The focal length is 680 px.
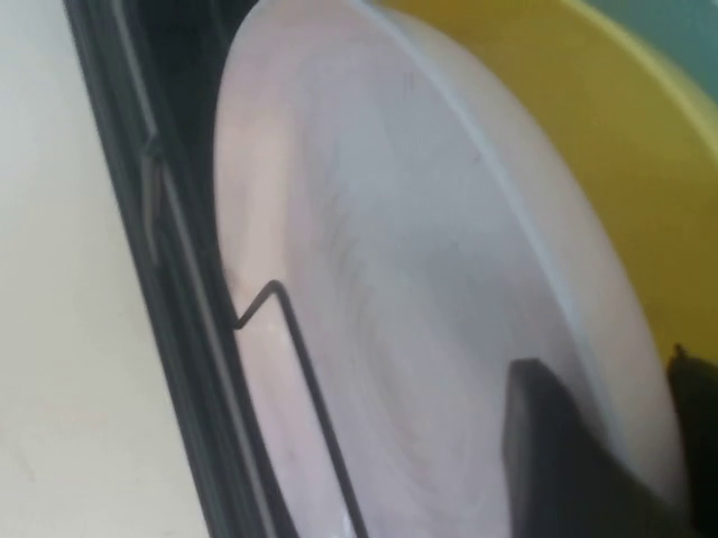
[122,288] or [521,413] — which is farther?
[122,288]

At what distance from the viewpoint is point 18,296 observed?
0.26 meters

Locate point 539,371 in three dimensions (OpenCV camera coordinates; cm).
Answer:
(3.0, 1.5, 10.8)

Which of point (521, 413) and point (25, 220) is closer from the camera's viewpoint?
point (521, 413)

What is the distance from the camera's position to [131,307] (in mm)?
274

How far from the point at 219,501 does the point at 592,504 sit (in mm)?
200

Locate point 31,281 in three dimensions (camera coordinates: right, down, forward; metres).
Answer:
(-0.124, 0.002, 0.267)

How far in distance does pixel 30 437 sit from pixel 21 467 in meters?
0.01

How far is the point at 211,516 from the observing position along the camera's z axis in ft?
0.83

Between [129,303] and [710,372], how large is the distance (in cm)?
22.1

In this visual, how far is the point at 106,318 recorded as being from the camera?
0.27 metres

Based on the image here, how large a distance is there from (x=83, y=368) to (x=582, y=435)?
220 millimetres

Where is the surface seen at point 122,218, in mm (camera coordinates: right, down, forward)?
(-94, -24, 281)

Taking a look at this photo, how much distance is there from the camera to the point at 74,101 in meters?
0.29

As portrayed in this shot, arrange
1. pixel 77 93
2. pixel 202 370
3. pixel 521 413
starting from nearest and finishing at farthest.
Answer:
pixel 521 413
pixel 202 370
pixel 77 93

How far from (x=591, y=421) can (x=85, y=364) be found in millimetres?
219

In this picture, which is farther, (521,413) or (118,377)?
(118,377)

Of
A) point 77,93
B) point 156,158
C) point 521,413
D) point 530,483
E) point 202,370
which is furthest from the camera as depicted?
point 77,93

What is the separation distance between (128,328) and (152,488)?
0.06 meters

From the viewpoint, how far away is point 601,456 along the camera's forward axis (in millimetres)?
81

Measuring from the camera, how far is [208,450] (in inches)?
9.80

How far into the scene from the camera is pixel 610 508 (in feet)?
0.23

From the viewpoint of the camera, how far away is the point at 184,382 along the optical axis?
25.5 centimetres
